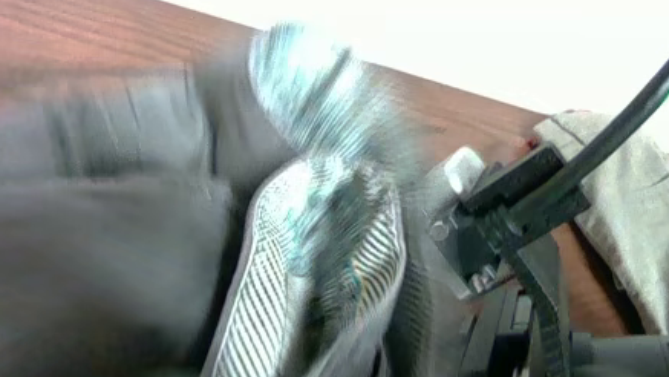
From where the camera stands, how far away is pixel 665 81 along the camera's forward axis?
0.10 meters

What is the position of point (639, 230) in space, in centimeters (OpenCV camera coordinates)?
(25.9, 3.5, 39.5)

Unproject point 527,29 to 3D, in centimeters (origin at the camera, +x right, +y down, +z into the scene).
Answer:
(17.2, -14.1, 43.4)

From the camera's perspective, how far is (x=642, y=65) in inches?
19.68

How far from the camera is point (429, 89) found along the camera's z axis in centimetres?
44.9

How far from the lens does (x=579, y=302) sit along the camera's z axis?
0.36 m

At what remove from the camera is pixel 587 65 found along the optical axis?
486 mm

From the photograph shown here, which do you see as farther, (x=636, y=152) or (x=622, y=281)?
(x=636, y=152)

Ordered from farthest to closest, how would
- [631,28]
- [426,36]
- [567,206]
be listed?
[631,28], [426,36], [567,206]

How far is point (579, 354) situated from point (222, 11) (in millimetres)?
324

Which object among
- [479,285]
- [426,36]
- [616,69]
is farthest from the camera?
[616,69]

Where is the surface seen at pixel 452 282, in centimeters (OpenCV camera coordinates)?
(3.5, 2.8, 14.3)

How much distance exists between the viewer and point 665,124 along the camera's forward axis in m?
0.60

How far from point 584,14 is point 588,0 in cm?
1.4

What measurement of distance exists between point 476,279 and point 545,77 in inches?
16.22

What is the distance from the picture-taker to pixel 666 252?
1.277ft

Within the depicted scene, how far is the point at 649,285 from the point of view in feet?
1.18

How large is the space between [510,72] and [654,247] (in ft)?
0.68

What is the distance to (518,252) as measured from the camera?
12.7cm

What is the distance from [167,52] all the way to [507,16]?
275 millimetres

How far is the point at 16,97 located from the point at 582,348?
265 mm

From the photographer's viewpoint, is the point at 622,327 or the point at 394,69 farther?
the point at 394,69

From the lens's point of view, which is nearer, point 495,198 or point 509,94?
point 495,198
